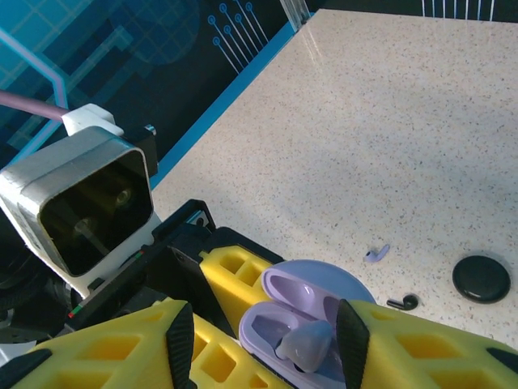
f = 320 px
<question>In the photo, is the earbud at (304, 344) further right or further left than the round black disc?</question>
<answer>Left</answer>
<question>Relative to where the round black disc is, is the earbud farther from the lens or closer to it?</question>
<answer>Closer</answer>
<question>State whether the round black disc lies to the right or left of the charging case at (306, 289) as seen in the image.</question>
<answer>Right</answer>
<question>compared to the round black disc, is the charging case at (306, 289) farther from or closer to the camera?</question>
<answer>Closer</answer>
